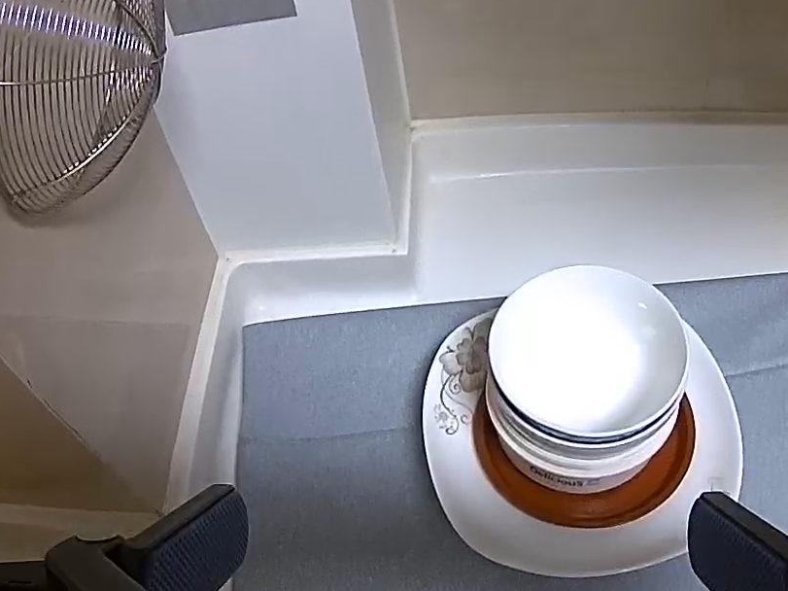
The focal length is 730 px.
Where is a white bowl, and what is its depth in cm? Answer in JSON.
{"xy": [586, 347], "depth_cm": 43.5}
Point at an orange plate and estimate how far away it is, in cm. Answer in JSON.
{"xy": [630, 501], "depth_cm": 45.9}
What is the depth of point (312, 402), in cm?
53.7
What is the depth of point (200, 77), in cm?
42.7
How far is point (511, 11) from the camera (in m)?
0.554
